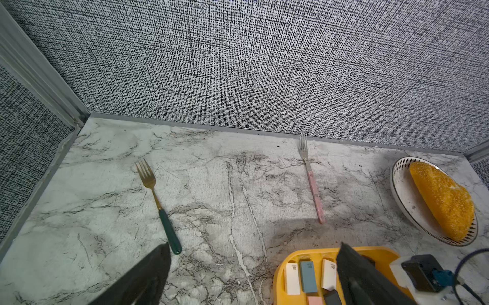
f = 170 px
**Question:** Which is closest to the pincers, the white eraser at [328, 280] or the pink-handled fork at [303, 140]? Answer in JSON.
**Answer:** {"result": "white eraser"}

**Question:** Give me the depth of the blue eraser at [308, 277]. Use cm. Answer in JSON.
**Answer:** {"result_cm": 29.4}

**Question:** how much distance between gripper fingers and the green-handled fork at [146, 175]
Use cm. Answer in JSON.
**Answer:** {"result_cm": 32.9}

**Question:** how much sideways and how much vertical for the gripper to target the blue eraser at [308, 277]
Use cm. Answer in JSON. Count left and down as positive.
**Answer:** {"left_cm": -10.0, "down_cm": 22.1}

